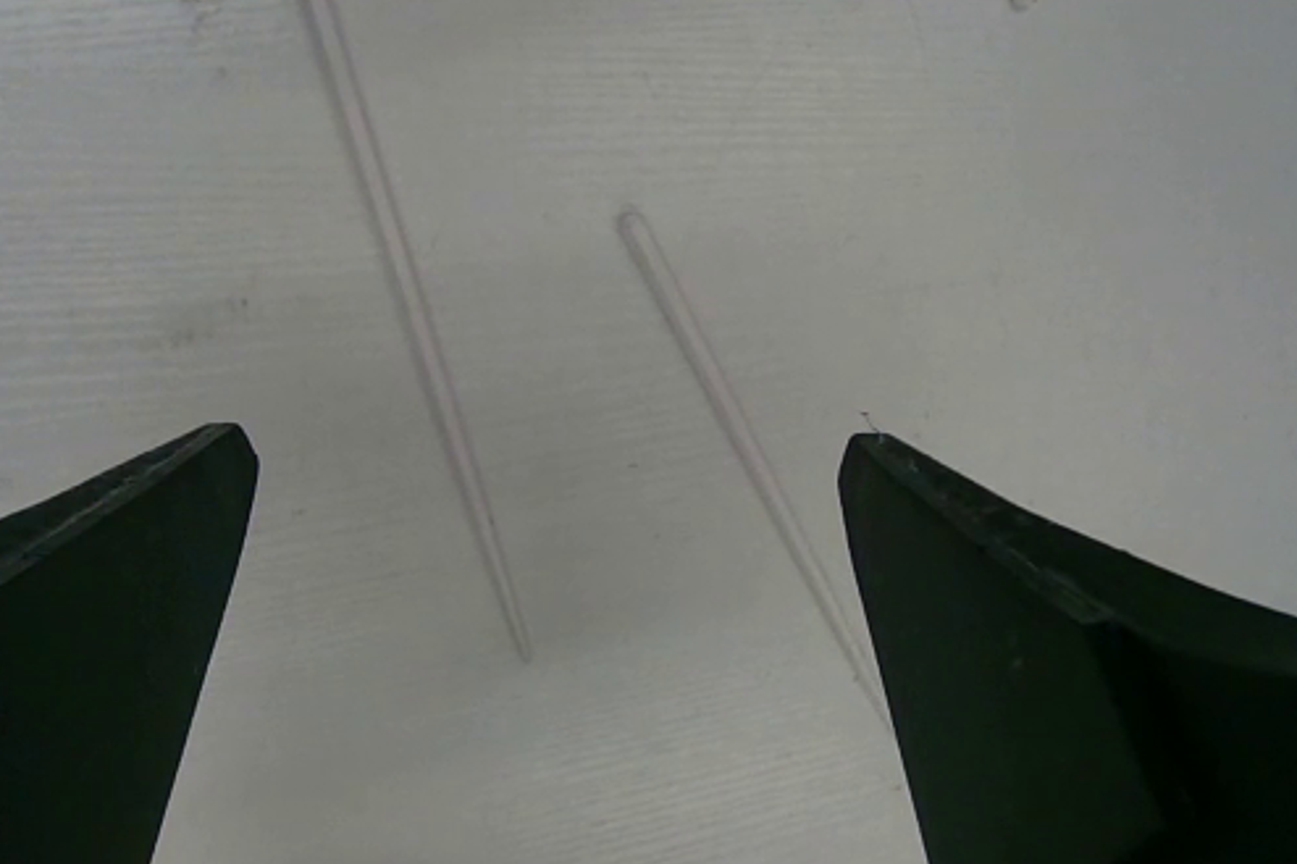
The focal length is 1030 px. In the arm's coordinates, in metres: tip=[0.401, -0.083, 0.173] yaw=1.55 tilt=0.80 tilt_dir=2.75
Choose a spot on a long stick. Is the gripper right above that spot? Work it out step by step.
Long stick: pixel (342, 82)
Going straight down, the gripper lands at: (379, 320)
Error right in the picture ≈ -0.009 m
Error up in the picture ≈ 0.064 m
Picture right, in the arm's axes = (cos(yaw), sin(yaw)) = (cos(1.55), sin(1.55)) = (0.021, 1.000)
Picture up, in the arm's axes = (-sin(yaw), cos(yaw)) = (-1.000, 0.021)
Move = error right × picture right + error up × picture up = -0.009 × (0.021, 1.000) + 0.064 × (-1.000, 0.021) = (-0.064, -0.008) m
Target = tip + move = (0.401, -0.083) + (-0.064, -0.008) = (0.337, -0.091) m
Length of the move = √((-0.064)² + (-0.008)²) = 0.064 m
Lined up (within 0.02 m)? 0.064 ≥ 0.02, so no
